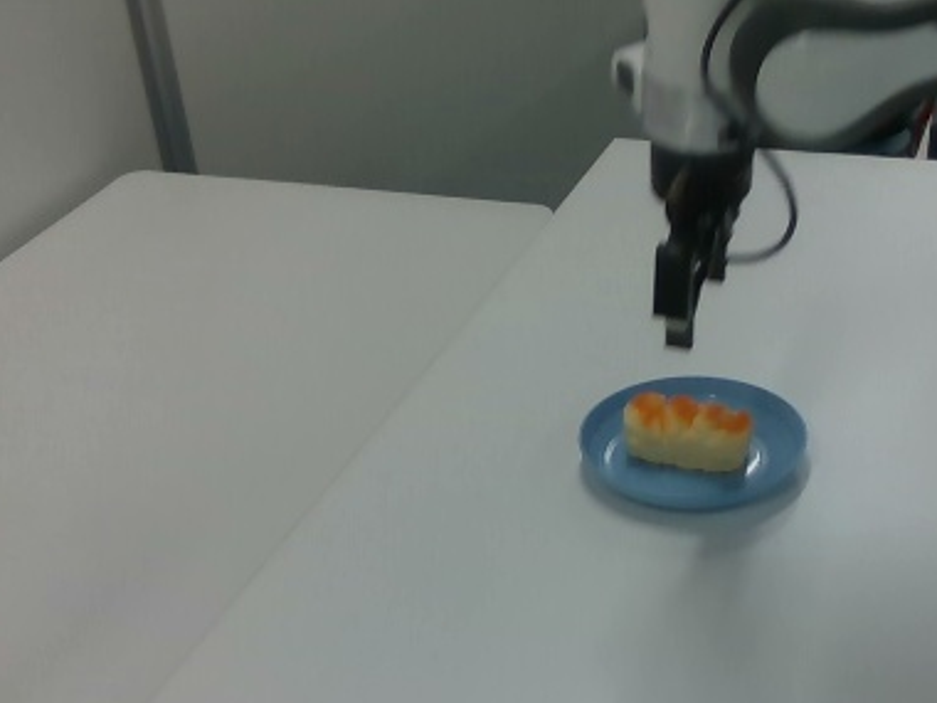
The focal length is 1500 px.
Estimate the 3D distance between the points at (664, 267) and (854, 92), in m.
0.231
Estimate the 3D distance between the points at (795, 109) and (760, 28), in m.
0.051
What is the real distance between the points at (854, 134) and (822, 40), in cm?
6.7
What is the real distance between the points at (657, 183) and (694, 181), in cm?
3.4
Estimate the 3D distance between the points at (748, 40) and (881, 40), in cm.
8.0
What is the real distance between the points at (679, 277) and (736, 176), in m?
0.081
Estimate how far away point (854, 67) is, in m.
0.875
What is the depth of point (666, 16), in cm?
97.8
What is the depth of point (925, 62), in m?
0.871
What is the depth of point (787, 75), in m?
0.885
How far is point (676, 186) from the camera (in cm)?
107.3
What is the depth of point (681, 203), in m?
1.081
